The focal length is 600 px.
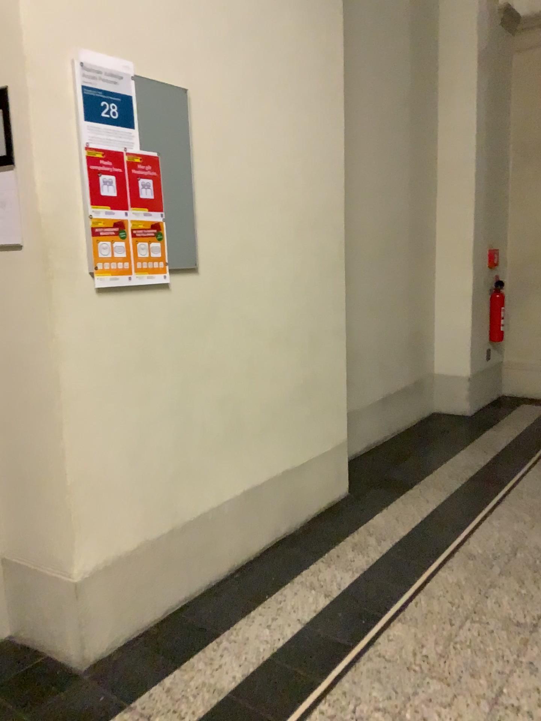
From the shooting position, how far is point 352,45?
3426mm

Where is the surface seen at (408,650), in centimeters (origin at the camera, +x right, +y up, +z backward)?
(44, -94, -188)

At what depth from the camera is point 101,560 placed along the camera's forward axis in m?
1.93

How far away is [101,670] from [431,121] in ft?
13.1

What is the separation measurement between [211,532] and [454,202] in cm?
316

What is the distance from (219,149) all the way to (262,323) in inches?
28.4

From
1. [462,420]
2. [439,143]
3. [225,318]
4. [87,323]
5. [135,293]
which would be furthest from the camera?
[462,420]

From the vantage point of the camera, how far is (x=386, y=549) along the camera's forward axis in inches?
100

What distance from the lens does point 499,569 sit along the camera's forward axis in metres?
2.35

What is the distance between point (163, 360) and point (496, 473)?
218 cm

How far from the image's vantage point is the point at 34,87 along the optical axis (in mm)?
1639

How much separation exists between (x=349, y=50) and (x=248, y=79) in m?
1.37

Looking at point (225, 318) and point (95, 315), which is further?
point (225, 318)

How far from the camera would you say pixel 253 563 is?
2.48 meters

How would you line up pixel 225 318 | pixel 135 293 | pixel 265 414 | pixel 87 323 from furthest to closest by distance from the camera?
pixel 265 414 → pixel 225 318 → pixel 135 293 → pixel 87 323

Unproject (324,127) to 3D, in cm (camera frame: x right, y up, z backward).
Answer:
(26, 106, -279)

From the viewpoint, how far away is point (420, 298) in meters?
4.42

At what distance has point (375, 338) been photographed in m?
3.91

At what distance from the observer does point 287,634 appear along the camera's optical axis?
199 centimetres

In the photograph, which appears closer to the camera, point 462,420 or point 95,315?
point 95,315

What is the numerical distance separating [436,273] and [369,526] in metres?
2.34

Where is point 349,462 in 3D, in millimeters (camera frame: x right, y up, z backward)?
(496, -677, -3686)

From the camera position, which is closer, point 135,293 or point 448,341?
point 135,293
